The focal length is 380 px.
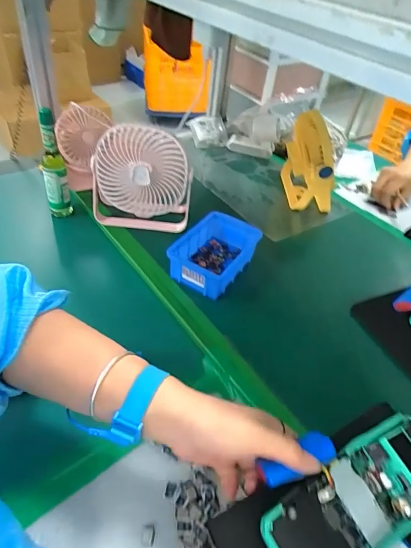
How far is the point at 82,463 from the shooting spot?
399mm

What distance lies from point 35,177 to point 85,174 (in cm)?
14.2

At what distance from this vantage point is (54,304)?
34.6cm

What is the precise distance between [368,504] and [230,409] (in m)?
0.162

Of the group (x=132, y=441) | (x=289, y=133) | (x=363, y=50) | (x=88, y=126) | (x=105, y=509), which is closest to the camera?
(x=363, y=50)

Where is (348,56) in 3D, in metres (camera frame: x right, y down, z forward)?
(0.098, -0.148, 0.260)

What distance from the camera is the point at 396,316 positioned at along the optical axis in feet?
1.845

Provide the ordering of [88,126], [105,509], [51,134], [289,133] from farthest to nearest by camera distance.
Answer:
[289,133] → [88,126] → [51,134] → [105,509]

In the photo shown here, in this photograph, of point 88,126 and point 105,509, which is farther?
point 88,126

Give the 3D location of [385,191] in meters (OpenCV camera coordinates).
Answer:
(0.388, -0.178, 0.822)

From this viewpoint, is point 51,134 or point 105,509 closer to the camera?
point 105,509

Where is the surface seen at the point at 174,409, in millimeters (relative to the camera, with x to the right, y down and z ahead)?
(-26, 112, 316)

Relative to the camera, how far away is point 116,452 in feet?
1.329

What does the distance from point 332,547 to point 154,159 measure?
535 mm

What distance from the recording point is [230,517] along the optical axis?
32.6 centimetres

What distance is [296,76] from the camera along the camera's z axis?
0.968 m

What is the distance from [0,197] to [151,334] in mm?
427

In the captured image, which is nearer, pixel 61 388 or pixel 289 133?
pixel 61 388

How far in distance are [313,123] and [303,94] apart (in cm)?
33.8

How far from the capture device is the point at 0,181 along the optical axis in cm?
74.5

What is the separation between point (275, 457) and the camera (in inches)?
11.96

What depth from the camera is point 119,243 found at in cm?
64.8

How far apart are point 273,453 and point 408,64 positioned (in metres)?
0.288
